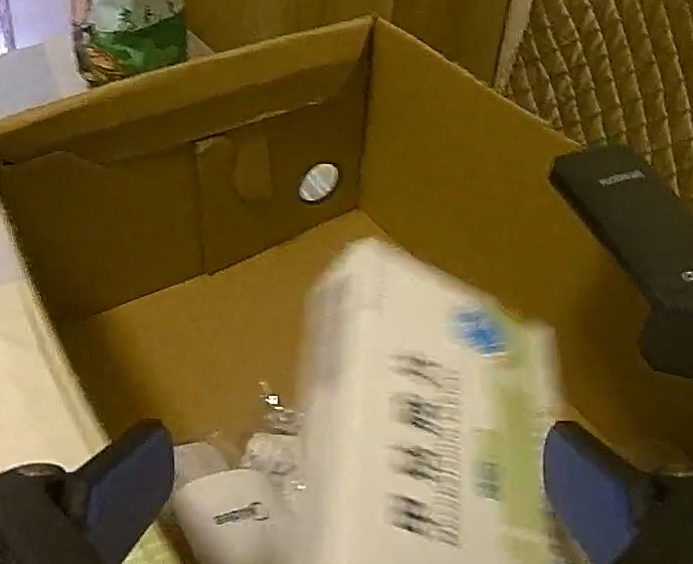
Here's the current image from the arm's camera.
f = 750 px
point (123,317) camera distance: 384 millimeters
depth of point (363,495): 138 millimeters
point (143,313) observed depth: 387 millimeters
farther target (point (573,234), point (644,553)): Point (573,234)
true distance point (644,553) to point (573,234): 252 millimeters
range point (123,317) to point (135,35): 202 millimeters
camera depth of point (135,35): 468 millimeters
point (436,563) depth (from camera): 132 millimeters
